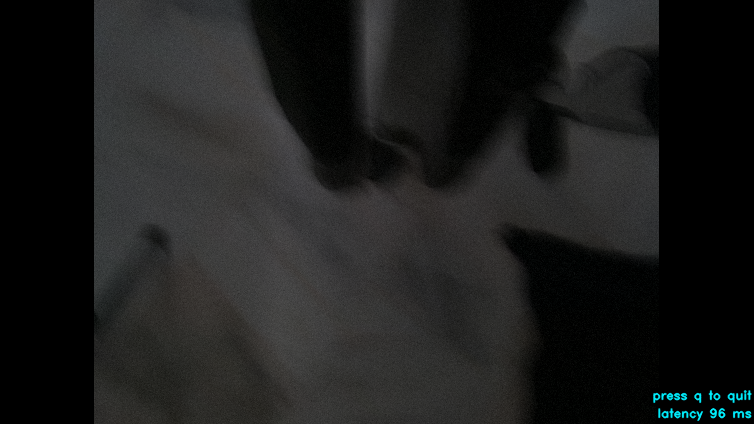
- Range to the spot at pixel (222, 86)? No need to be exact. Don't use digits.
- sixty centimetres
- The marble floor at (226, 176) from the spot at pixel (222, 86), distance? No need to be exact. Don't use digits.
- sixteen centimetres
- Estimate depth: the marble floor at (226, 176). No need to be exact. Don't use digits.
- sixty centimetres
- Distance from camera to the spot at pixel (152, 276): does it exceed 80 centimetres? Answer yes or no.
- no
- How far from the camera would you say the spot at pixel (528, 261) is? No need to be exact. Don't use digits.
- sixty-two centimetres
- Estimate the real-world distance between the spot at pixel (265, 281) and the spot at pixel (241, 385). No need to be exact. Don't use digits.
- eighteen centimetres
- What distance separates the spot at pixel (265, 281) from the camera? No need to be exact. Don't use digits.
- fifty-nine centimetres
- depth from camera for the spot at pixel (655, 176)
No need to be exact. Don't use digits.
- sixty-four centimetres
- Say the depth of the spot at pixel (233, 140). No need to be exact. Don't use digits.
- sixty centimetres
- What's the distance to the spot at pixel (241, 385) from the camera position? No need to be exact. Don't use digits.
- fifty-nine centimetres
